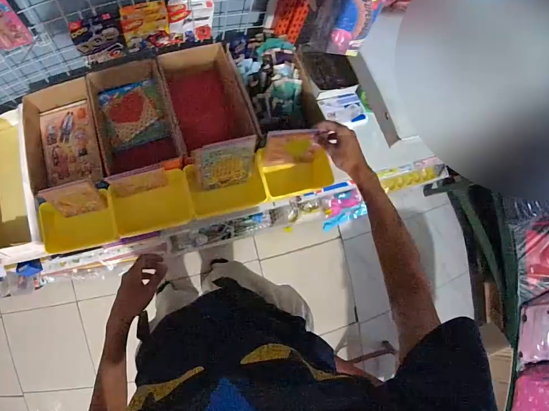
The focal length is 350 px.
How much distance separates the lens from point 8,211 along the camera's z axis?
0.61 metres

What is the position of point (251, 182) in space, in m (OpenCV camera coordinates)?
(-0.051, -0.051, 0.764)

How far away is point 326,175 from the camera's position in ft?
3.13

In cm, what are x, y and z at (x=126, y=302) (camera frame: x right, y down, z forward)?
(-23.2, 16.1, 50.3)

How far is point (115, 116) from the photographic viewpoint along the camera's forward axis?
702 mm

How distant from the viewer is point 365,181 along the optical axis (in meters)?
0.57

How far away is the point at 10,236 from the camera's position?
612mm

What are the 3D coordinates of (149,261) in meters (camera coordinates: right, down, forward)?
(-0.218, 0.102, 0.575)

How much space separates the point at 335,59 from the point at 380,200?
49.1cm

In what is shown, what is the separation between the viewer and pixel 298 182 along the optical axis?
2.839 ft

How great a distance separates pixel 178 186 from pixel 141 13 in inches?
14.21

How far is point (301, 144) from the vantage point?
0.70 m

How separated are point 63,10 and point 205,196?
1.574 feet

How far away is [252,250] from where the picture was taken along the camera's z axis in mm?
1464

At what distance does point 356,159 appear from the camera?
1.968ft
